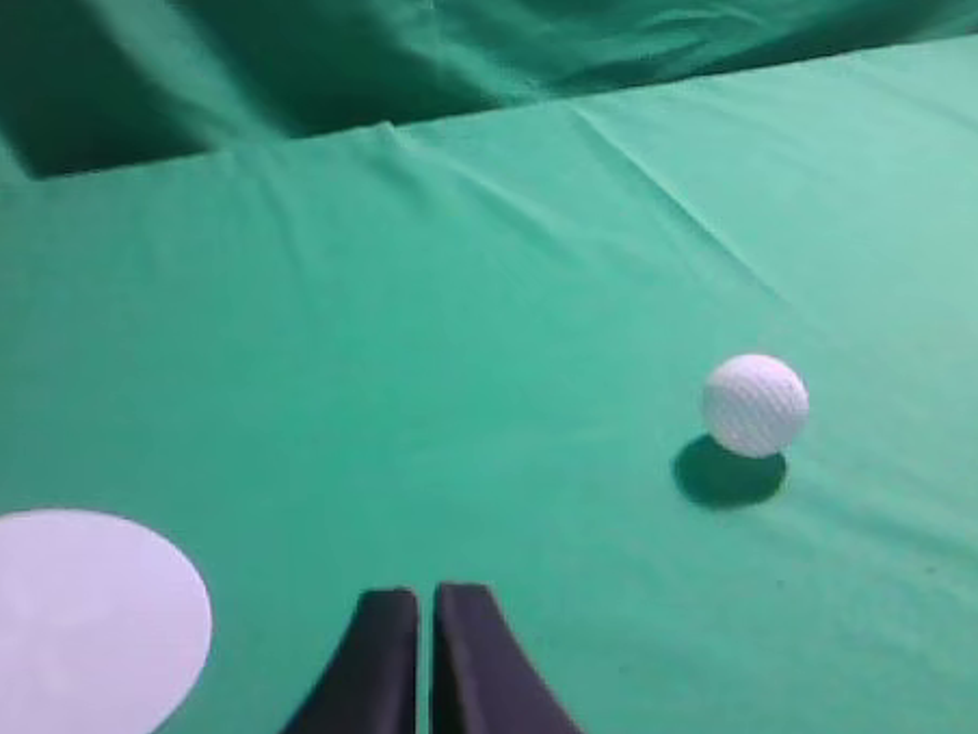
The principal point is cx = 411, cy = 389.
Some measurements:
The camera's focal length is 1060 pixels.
With the camera at the origin and axes x forward, y right, z up, what are the coordinates of the ball in cm?
(40.6, 13.0, -0.2)
